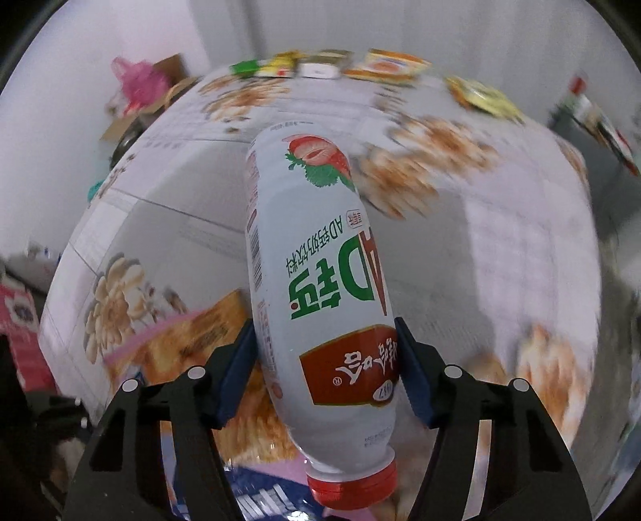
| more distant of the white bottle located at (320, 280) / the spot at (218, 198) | spot at (218, 198) |
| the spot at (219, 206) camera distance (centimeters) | 19.0 |
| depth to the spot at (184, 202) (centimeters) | 19.9 |
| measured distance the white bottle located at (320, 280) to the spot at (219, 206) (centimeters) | 14.5 |
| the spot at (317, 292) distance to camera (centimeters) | 8.6 |
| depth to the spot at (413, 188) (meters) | 0.178 |
